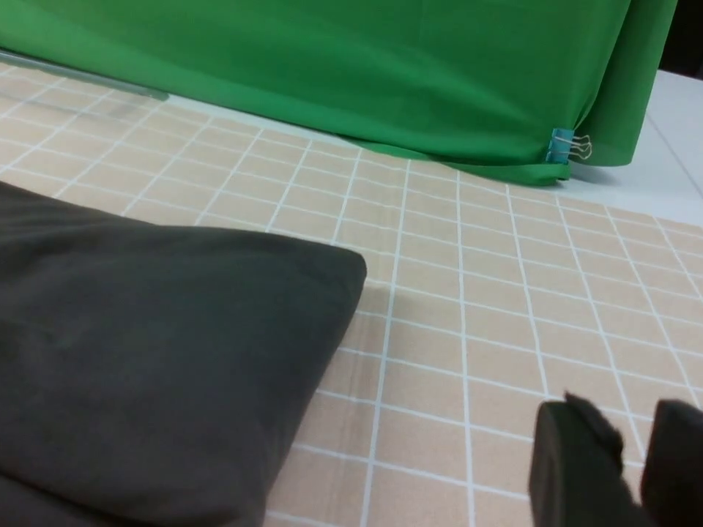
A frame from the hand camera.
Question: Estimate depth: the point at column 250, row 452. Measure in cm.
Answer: Maybe 28 centimetres.

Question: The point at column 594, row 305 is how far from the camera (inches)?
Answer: The camera is 18 inches from the point at column 594, row 305.

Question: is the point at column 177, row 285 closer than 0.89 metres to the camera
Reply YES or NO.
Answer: YES

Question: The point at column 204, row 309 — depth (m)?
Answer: I'd estimate 0.35 metres.

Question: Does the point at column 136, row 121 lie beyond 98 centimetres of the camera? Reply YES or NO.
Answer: NO

